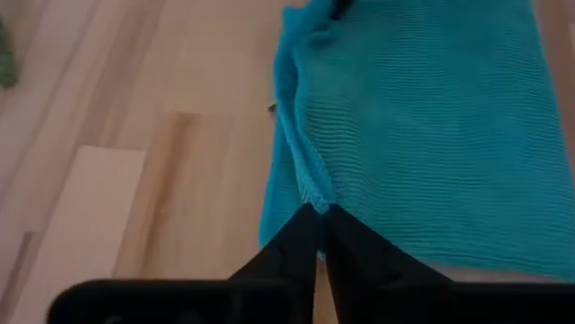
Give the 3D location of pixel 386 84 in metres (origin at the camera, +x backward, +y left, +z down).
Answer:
(-0.161, -0.051, -0.040)

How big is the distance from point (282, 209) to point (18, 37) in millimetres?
214

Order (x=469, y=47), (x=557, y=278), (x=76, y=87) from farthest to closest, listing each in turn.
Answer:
(x=76, y=87)
(x=469, y=47)
(x=557, y=278)

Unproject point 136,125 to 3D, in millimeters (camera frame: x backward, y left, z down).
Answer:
(-181, 86, -21)

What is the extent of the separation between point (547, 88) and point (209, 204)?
17.9 cm

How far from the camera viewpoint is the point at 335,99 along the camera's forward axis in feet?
0.511

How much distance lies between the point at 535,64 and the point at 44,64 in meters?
0.284

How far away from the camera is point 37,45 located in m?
0.208

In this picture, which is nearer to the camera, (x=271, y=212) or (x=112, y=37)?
(x=271, y=212)

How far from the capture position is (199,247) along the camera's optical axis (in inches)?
6.06

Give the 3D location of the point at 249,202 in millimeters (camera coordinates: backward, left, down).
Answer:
(-159, 19, 21)

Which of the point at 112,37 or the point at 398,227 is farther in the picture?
the point at 112,37

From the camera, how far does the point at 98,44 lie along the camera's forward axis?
204 mm

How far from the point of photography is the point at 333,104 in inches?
6.08

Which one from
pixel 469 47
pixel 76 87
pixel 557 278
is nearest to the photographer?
pixel 557 278

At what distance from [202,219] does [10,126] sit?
0.441 ft

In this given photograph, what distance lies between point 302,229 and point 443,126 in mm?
105

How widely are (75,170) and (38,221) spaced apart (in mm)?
31

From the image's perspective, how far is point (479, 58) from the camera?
0.160 metres

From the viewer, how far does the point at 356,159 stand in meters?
0.144

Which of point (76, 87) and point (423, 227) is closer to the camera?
point (423, 227)

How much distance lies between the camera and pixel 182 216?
0.160 metres

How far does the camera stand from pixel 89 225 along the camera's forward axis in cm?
16.4
